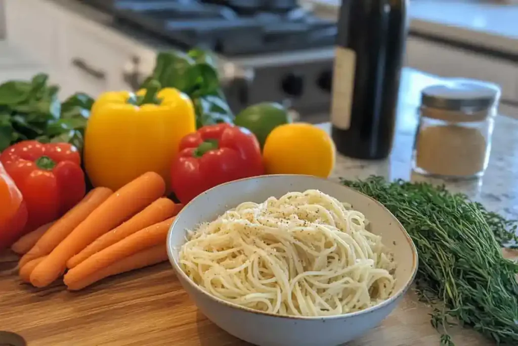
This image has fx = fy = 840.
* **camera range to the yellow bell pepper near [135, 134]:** 27.6 inches.
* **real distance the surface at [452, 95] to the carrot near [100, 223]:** 12.9 inches.
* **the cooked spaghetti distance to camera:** 22.1 inches.
